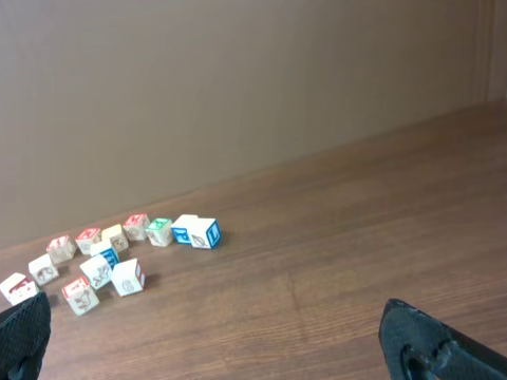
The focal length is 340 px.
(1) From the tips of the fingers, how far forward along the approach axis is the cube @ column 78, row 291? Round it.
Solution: 25 cm.
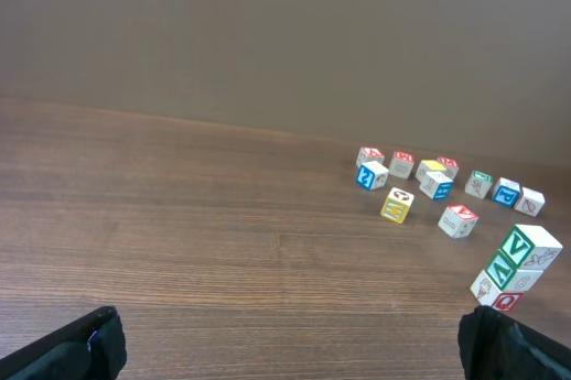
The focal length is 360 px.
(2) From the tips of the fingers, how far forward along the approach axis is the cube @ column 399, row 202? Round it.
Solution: 33 cm.
